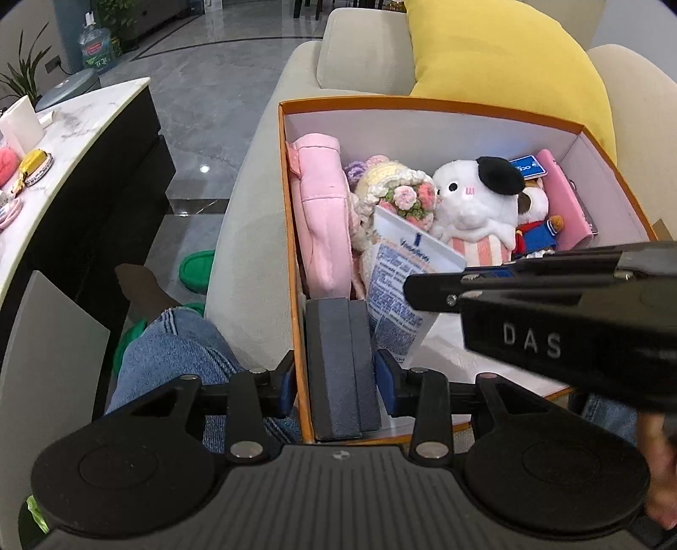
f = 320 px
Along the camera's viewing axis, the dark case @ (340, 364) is 15.2 centimetres out.
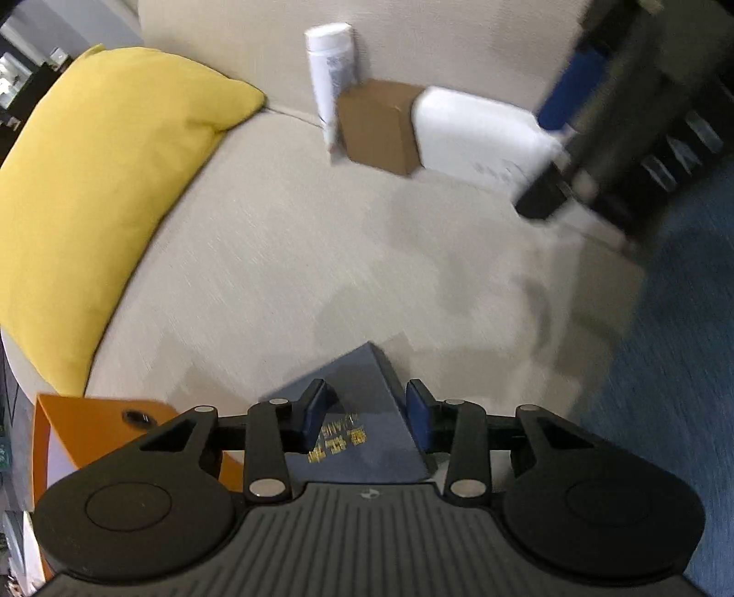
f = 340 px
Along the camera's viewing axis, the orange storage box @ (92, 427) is 13.3 centimetres out.
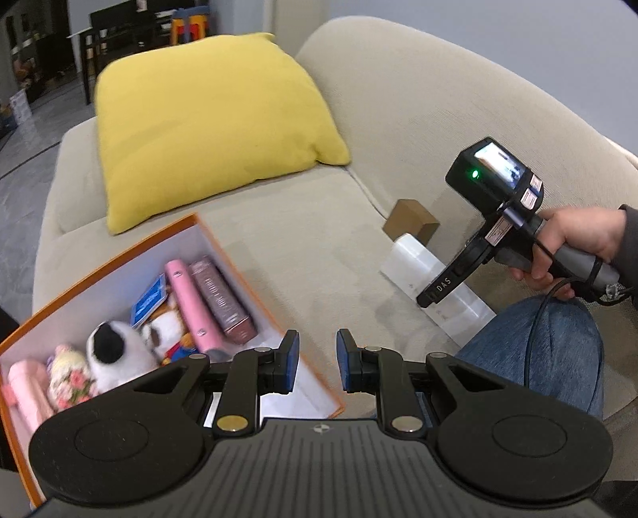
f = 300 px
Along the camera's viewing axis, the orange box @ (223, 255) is 24.3 centimetres out.
